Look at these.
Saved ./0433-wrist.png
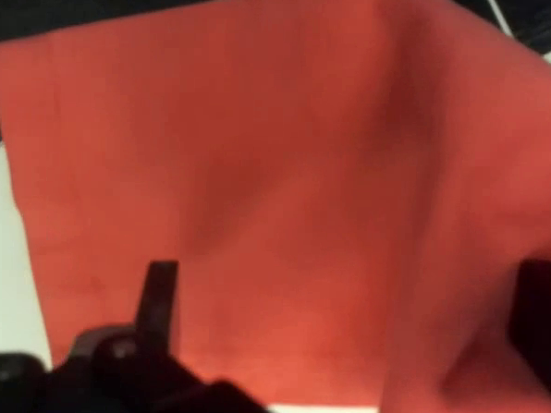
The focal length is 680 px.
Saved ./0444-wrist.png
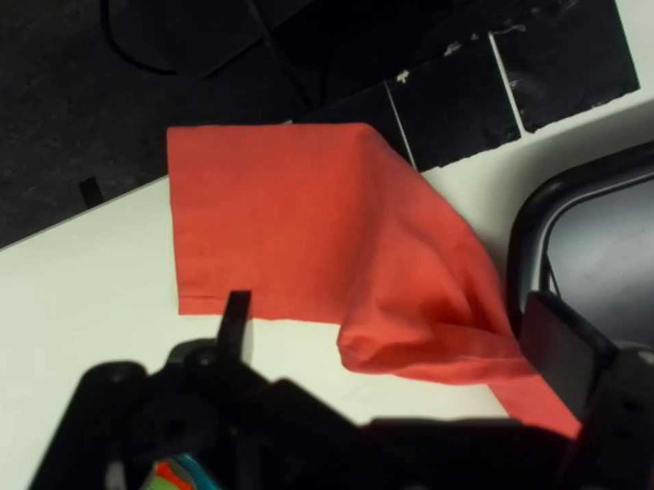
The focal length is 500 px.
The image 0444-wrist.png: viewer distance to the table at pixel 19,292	0.309 m.
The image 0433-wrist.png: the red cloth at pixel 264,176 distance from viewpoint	0.172 m.
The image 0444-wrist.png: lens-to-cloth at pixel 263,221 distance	0.271 m.
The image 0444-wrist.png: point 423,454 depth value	0.086 m.
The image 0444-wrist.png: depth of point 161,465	0.301 m.
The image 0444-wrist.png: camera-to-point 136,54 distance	1.064 m.
